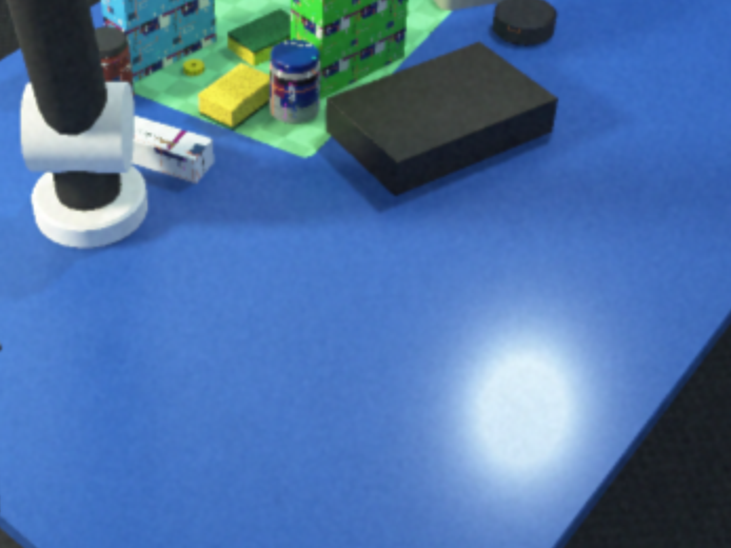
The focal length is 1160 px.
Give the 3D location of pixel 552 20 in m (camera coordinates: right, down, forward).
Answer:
(0.258, -0.352, 1.648)

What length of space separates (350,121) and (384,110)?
46 millimetres

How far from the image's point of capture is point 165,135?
4.672ft

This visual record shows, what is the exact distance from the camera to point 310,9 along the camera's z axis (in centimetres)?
147.1

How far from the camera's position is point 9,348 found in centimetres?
121.3

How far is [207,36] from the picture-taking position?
162.6cm

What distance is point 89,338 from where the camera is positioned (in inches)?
48.44

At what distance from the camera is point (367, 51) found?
61.59 inches

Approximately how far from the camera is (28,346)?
121.7cm

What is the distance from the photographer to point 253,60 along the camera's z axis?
1593 millimetres

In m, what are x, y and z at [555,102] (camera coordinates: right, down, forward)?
(0.232, -0.214, 1.481)

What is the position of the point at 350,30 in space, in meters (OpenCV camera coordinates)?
(-0.018, -0.317, 1.515)

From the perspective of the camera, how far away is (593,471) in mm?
1149
